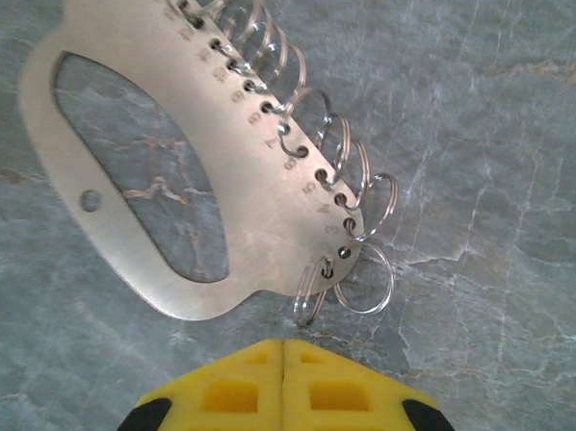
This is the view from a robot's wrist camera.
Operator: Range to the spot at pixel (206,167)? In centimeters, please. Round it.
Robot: Around 13 centimetres
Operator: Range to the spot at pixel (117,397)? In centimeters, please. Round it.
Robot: Around 13 centimetres
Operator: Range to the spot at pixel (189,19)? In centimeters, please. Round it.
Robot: Around 14 centimetres
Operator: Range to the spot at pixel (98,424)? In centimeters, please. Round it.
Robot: Around 13 centimetres
